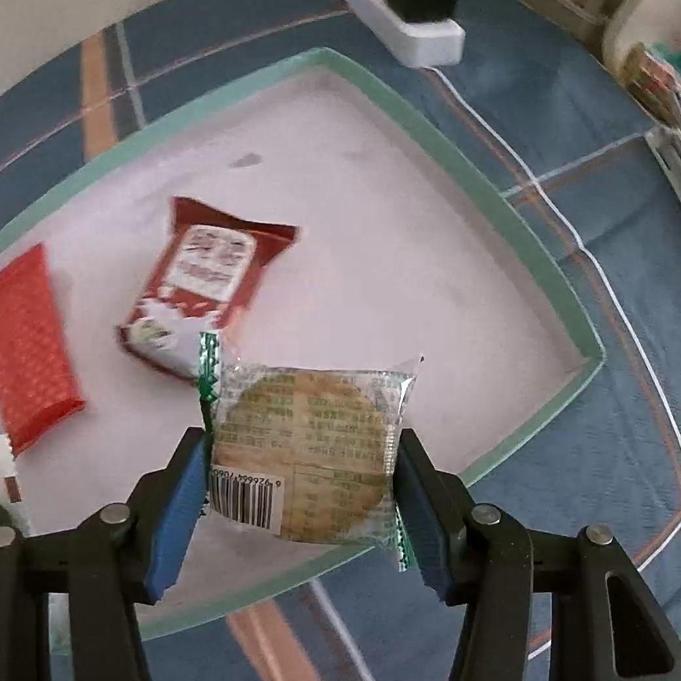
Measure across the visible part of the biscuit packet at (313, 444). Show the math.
True size ≈ 5.1 cm
Edge pixels: (211, 432), (395, 454)
Size in pixels = √((395 - 211)² + (454 - 432)²) = 185 px
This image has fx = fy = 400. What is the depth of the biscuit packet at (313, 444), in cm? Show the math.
Distance = focal length · true size / size in pixels = 400 · 5.1 / 185 = 11.0 cm
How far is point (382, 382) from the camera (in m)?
0.104
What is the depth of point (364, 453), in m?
0.101
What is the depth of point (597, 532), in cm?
6.1
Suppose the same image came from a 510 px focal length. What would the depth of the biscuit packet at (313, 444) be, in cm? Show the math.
Distance = focal length · true size / size in pixels = 510 · 5.1 / 185 = 14.1 cm
